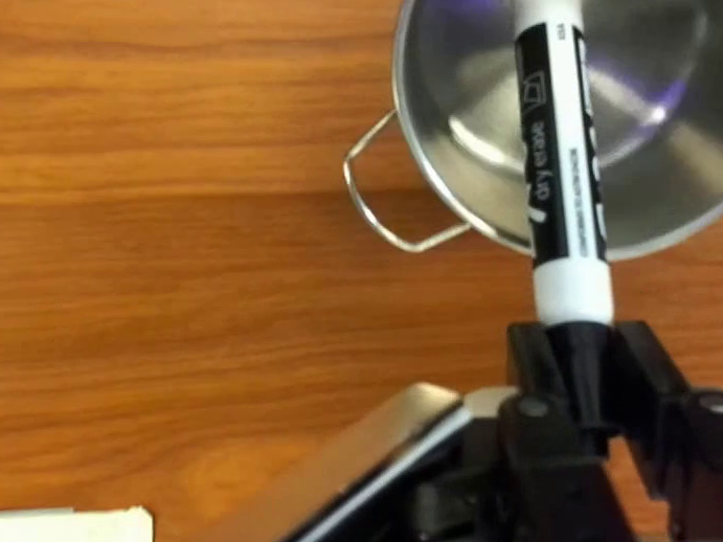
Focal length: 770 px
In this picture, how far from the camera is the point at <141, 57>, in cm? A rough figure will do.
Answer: Roughly 25 cm.
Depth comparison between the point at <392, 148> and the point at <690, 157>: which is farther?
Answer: The point at <392, 148>.
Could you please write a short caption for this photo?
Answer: A robot gripper holds a dry-erase marker near a shiny metal pot on a wooden surface.
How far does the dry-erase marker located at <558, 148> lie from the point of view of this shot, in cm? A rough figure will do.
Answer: Roughly 17 cm.
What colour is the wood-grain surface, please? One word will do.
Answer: Brown
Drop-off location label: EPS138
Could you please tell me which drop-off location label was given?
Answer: The drop-off location label is EPS138.
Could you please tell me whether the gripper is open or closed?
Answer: Closed around an object
